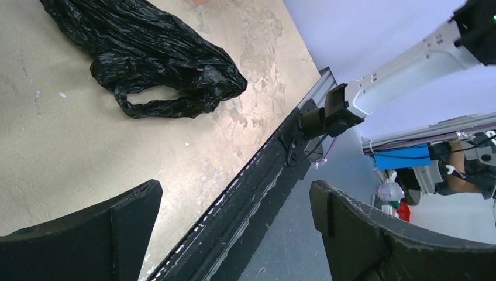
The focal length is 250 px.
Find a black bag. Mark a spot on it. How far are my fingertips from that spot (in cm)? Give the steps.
Where the fingertips would meet: at (238, 185), depth ≈ 14.8 cm
Black bag: at (148, 51), depth ≈ 30.5 cm
Forward = object depth - fingertip depth = 30.5 - 14.8 = 15.7 cm
Right of the fingertips ≈ -11.8 cm
Down from the fingertips ≈ -13.7 cm
Straight-line distance = sqrt(forward^2 + right^2 + down^2) = sqrt(15.7^2 + (-11.8)^2 + (-13.7)^2) = 23.9 cm
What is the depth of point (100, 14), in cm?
27.0
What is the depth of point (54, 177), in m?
0.261
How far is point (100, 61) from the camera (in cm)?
26.6
